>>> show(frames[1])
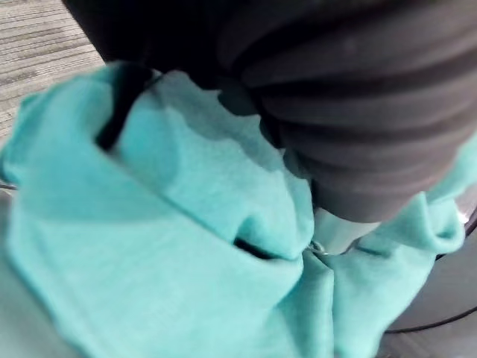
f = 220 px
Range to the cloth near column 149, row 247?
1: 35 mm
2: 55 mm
2
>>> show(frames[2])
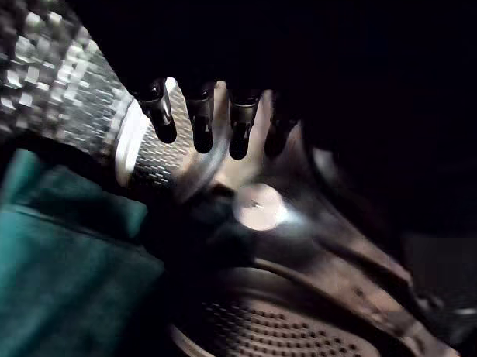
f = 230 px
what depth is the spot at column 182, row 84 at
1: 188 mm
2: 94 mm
2
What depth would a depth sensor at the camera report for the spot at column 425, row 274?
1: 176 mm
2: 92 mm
2
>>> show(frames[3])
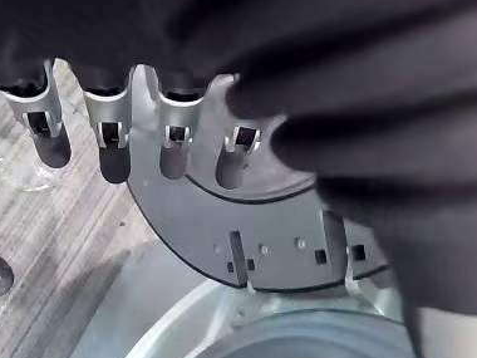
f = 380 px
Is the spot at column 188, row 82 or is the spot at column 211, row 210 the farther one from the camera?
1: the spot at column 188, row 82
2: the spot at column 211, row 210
2
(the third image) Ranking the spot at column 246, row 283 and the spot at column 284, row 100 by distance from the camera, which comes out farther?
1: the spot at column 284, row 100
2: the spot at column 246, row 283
2
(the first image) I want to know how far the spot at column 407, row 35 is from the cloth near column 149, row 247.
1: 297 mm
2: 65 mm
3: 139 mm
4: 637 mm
2
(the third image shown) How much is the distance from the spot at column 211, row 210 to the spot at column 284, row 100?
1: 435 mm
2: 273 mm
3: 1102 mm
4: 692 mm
2
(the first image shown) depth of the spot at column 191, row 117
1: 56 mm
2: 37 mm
1
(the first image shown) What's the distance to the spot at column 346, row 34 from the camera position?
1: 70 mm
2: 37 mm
2
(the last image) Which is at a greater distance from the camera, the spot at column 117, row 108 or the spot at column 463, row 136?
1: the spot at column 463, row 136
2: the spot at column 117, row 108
2
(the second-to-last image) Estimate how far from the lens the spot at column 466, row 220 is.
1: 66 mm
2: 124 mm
1
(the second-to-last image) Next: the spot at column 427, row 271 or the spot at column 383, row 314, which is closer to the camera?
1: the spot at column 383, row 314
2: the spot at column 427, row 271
2
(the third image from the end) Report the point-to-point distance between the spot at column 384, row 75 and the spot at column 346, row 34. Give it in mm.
10 mm.
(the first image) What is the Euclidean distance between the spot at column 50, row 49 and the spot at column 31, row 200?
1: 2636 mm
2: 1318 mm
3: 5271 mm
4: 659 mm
4
